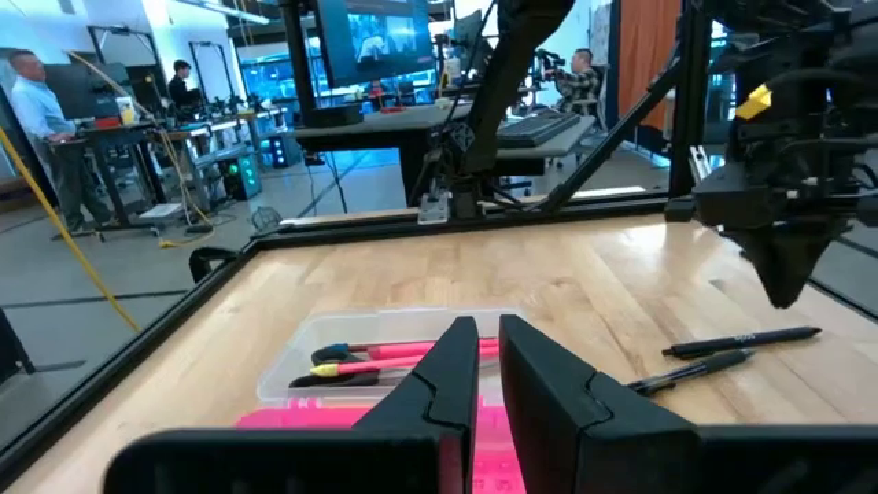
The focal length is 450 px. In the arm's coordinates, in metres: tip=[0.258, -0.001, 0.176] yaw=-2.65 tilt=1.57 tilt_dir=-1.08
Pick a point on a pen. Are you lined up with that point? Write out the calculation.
Pen: at (700, 349)
Spot straight below the gripper: below the image
Gap right in the image ≈ 0.199 m
Gap up in the image ≈ 0.238 m
Image right, in the arm's axes = (cos(yaw), sin(yaw)) = (cos(-2.65), sin(-2.65)) = (-0.882, -0.472)
Image up, in the arm's axes = (-sin(yaw), cos(yaw)) = (0.472, -0.882)
Move = gap right × image right + gap up × image up = 0.199 × (-0.882, -0.472) + 0.238 × (0.472, -0.882) = (-0.063, -0.304) m
Goal = tip + move = (0.258, -0.001) + (-0.063, -0.304) = (0.195, -0.305) m
Distance to move = √((-0.063)² + (-0.304)²) = 0.310 m
Lined up (within 0.02 m)? 0.310 ≥ 0.02, so no
